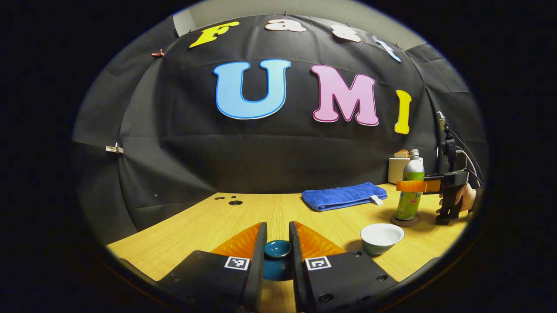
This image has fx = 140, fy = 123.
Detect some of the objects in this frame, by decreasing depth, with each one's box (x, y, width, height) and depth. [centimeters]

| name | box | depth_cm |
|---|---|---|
| pink letter M | [311, 65, 68, 61] | 49.6 |
| blue letter U | [214, 60, 77, 59] | 48.7 |
| blue towel | [302, 182, 85, 29] | 45.4 |

